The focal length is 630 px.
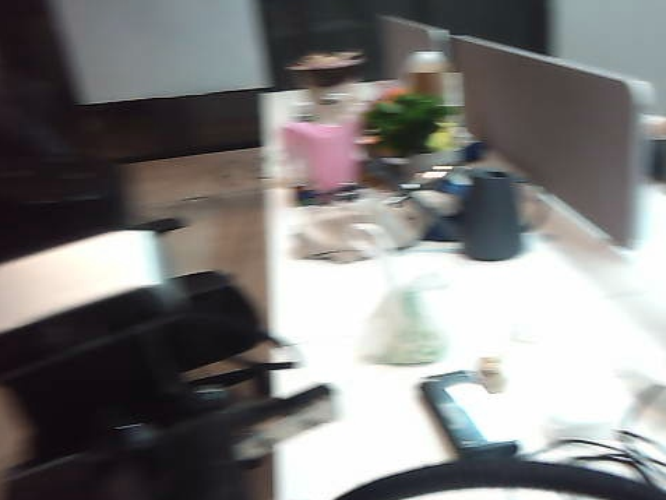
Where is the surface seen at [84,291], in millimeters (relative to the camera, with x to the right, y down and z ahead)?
(-74, 12, 196)

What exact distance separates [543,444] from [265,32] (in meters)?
3.94

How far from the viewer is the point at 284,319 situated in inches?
46.70

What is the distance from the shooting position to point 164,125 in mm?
4749

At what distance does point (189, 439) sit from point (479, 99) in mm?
1905

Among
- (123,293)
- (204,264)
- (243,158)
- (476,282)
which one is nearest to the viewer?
(123,293)

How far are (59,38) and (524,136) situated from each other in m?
3.31

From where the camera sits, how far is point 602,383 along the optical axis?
886 millimetres

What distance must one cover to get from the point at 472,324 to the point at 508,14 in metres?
3.63

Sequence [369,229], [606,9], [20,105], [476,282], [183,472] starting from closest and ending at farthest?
[183,472] < [369,229] < [476,282] < [20,105] < [606,9]

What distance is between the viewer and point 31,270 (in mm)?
197

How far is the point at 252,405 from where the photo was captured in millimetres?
264

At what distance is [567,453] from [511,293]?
0.44m

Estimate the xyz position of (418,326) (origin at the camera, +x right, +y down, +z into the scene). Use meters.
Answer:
(0.132, 0.119, 0.977)

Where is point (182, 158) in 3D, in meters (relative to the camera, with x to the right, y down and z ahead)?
(-1.133, -0.688, 4.954)

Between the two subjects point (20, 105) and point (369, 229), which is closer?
point (369, 229)

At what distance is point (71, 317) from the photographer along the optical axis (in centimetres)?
19.6

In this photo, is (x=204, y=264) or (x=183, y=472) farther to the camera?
(x=204, y=264)

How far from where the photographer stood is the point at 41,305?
0.19m

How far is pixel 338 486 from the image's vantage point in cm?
76.5

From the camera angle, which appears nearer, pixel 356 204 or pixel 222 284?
pixel 356 204

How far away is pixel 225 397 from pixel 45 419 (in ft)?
0.21

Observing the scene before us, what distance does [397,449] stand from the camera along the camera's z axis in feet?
2.67
